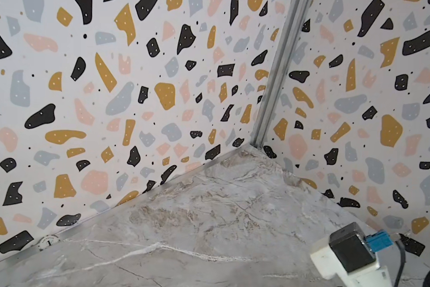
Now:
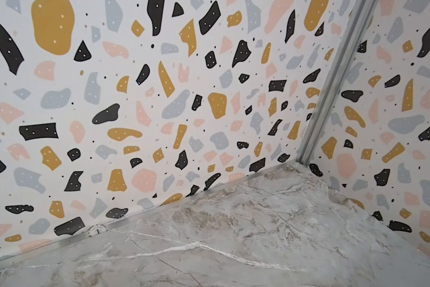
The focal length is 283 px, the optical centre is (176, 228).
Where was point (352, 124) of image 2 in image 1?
[301, 105]
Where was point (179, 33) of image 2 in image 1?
[114, 20]
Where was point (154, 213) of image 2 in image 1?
[109, 215]
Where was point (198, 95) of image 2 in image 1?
[144, 87]
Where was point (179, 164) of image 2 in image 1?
[131, 161]
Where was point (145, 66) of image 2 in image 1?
[79, 59]
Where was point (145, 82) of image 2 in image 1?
[82, 77]
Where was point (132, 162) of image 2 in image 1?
[79, 165]
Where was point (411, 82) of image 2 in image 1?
[353, 62]
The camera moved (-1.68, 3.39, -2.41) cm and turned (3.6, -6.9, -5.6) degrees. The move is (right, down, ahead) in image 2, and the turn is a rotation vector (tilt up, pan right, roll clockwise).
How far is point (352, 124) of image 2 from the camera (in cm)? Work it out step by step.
Same point in image 1: (301, 105)
Lens distortion: small, but non-square pixels can throw off triangulation
Depth by eye: about 69.9 cm
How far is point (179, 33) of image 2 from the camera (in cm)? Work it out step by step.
Same point in image 1: (114, 20)
Lens distortion: small, but non-square pixels can throw off triangulation
Depth by eye: about 44.9 cm
